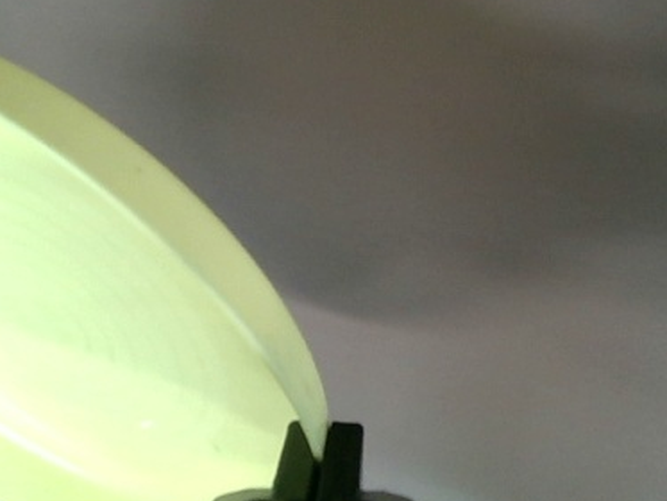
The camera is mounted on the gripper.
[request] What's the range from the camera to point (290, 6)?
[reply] 25.9 centimeters.
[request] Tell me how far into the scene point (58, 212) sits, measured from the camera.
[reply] 15.2 centimeters.
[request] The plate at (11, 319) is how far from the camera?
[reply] 19.3 centimeters.
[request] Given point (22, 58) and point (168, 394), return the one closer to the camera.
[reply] Point (168, 394).
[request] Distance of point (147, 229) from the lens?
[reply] 11.7 centimeters.
